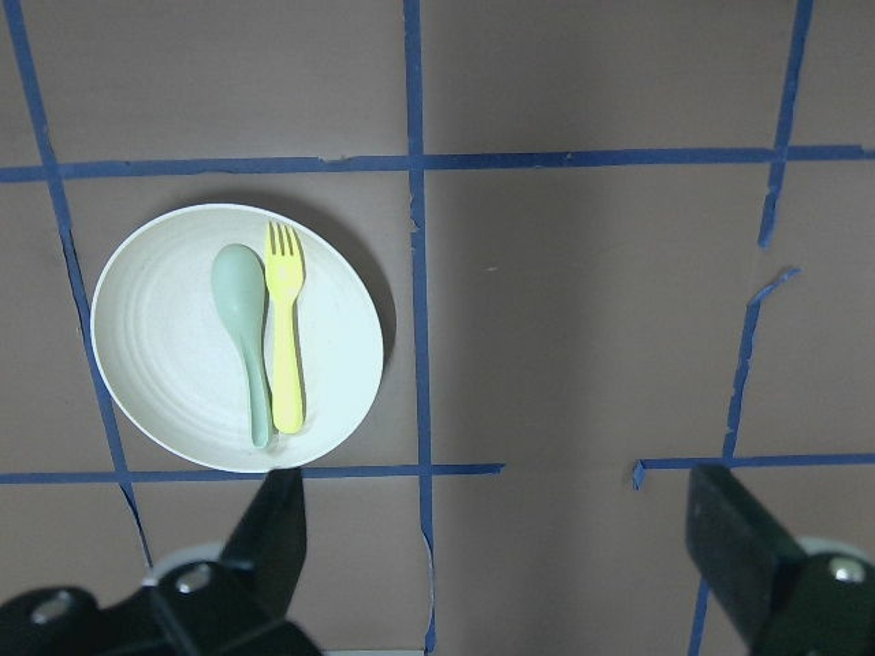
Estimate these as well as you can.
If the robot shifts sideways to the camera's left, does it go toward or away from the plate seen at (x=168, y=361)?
Toward
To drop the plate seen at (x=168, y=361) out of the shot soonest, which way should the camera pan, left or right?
Right
